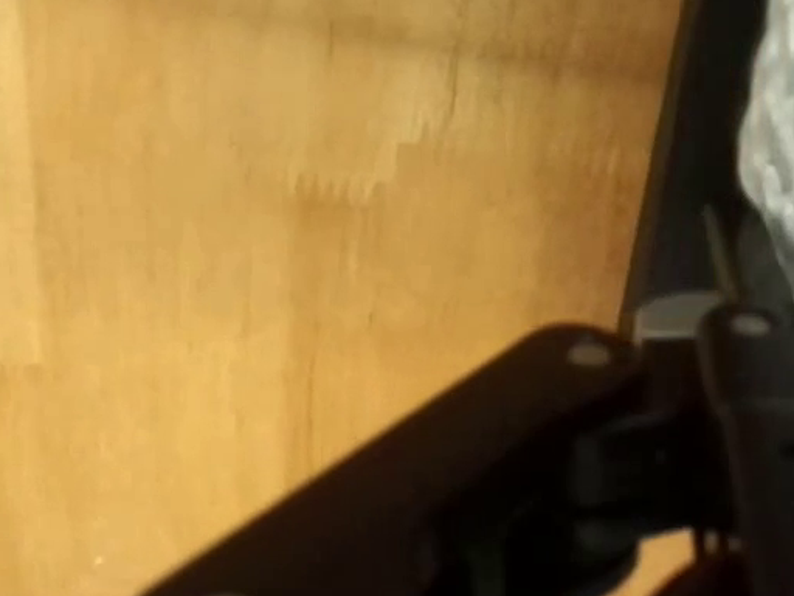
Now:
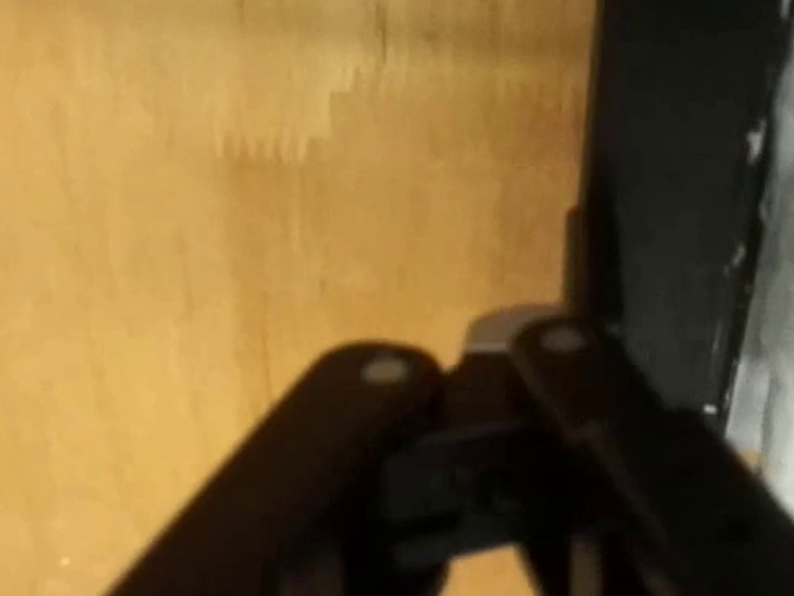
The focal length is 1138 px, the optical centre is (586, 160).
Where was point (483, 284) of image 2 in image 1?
[518, 322]
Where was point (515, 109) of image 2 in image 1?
[565, 168]
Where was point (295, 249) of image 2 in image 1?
[350, 281]
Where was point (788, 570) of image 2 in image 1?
on the gripper
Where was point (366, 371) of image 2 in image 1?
on the gripper
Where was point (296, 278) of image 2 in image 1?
[348, 308]
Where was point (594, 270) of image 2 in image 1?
on the gripper
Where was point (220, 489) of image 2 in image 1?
on the gripper
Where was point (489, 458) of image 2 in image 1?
on the gripper
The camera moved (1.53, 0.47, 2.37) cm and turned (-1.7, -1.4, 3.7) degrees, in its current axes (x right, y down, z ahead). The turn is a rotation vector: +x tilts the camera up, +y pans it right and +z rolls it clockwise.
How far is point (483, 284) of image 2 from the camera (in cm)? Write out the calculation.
Same point in image 1: (518, 322)
Lens distortion: small
Corrected for the turn = (518, 322) rotated by (1.7, 1.4, -3.7) degrees = (556, 291)
Parallax in x = 556 − 483 = 73 px
Pixels from centre = 556 − 586 = -30 px
Depth = (focal length × move right − pixels from centre × move ahead) ÷ parallax = (1138 × 1.53 − (-30) × 2.37) ÷ 73 = (1741.14 − (-71.1)) ÷ 73 = 1812.24 ÷ 73 = 24.8 cm
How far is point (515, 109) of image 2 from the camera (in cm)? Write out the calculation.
Same point in image 1: (565, 168)
Lens distortion: small
Corrected for the turn = (565, 168) rotated by (1.7, 1.4, -3.7) degrees = (592, 135)
Parallax in x = 592 − 515 = 77 px
Pixels from centre = 592 − 586 = 6 px
Depth = (focal length × move right − pixels from centre × move ahead) ÷ parallax = (1138 × 1.53 − 6 × 2.37) ÷ 77 = (1741.14 − 14.22) ÷ 77 = 1726.92 ÷ 77 = 22.4 cm
